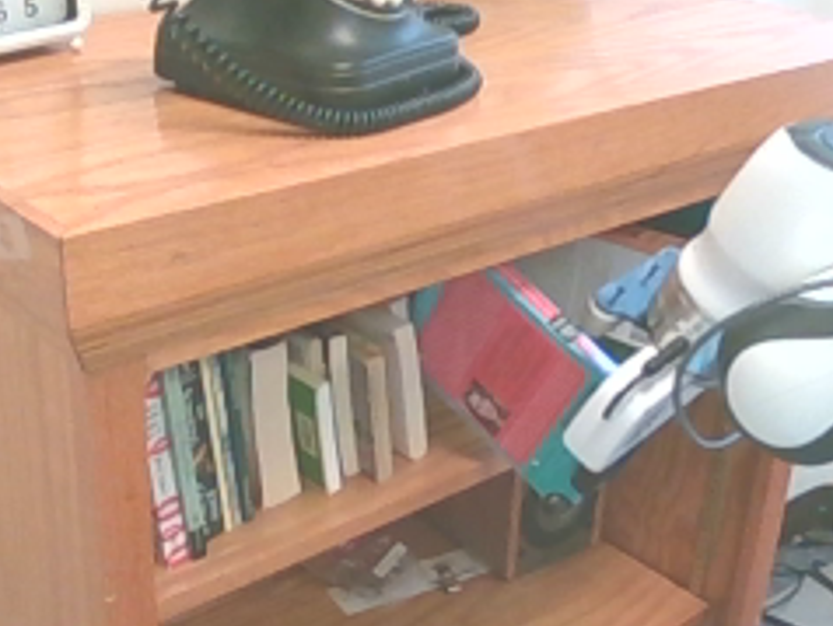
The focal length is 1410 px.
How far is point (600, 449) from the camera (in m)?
0.931
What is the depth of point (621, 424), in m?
0.915
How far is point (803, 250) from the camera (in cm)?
84.7
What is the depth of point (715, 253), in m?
0.883
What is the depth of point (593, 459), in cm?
93.8
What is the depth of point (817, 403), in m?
0.769
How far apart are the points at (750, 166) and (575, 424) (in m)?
0.202
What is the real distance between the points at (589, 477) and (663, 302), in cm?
18.3
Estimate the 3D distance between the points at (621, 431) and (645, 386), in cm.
3.4
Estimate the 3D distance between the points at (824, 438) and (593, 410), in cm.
18.2
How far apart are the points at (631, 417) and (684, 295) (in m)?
0.086
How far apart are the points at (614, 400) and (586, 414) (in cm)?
3.2
